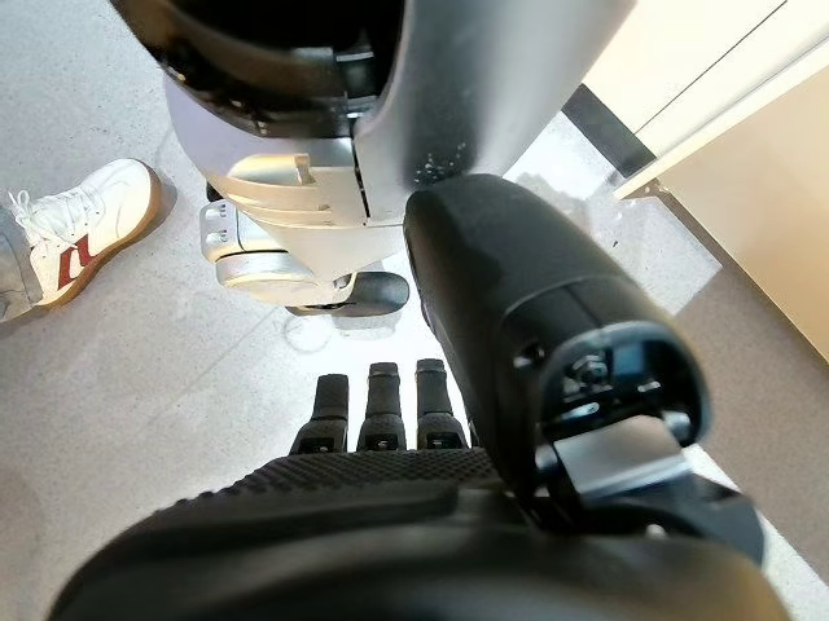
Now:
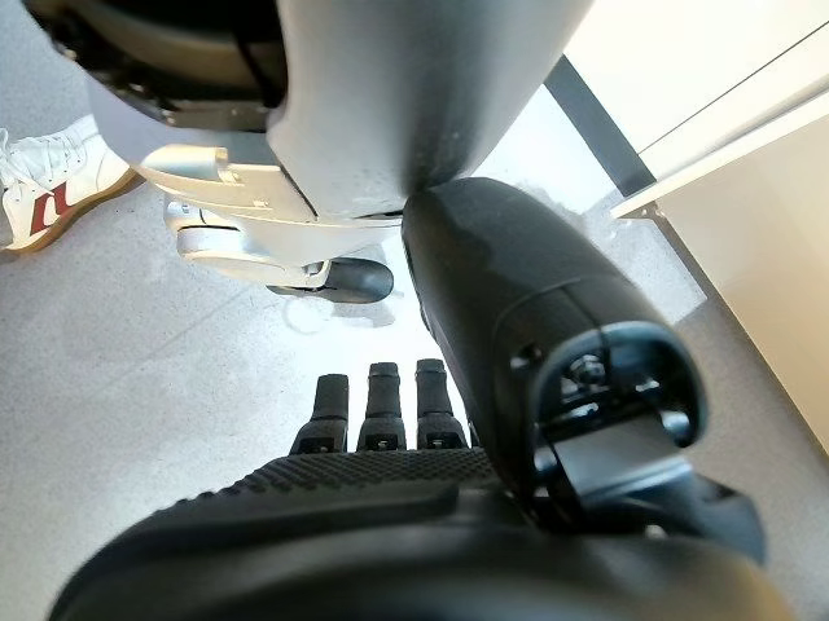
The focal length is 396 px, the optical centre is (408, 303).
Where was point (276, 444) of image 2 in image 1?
hidden
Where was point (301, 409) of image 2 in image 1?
hidden
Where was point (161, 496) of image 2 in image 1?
hidden
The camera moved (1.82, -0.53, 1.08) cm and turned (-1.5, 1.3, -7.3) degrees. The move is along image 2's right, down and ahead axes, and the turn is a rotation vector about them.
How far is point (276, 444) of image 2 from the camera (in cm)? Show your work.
In image 1: hidden, so can't triangulate
Depth by eye ~ 71.4 cm
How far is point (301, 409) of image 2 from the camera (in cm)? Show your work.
In image 1: hidden, so can't triangulate
Depth by eye ~ 72.6 cm
